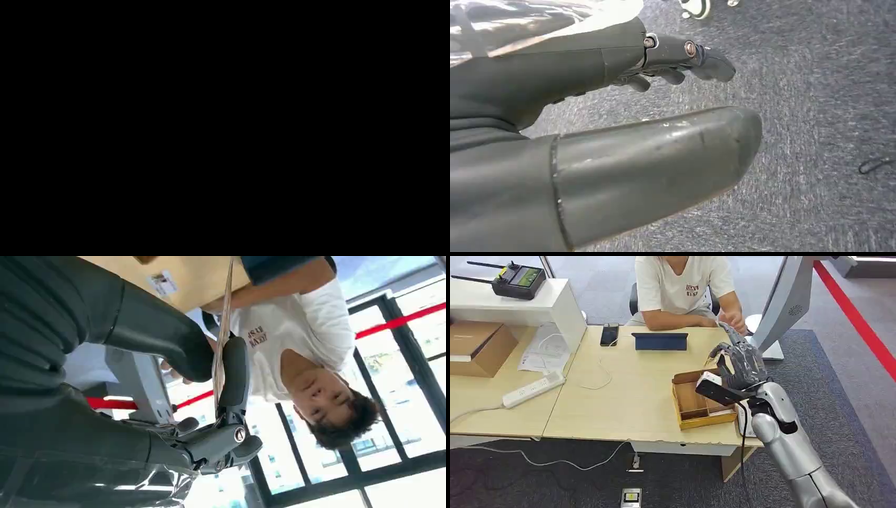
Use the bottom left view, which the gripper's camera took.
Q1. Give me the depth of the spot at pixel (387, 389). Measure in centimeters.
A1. 285.4cm

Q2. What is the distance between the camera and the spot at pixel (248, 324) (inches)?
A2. 33.7in

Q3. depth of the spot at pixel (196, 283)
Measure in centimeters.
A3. 56.9cm

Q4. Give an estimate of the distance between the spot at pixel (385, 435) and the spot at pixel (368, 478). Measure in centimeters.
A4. 55.7cm

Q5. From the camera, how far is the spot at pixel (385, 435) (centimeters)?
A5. 277.1cm

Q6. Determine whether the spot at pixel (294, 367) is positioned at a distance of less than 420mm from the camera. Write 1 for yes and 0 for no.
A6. 0

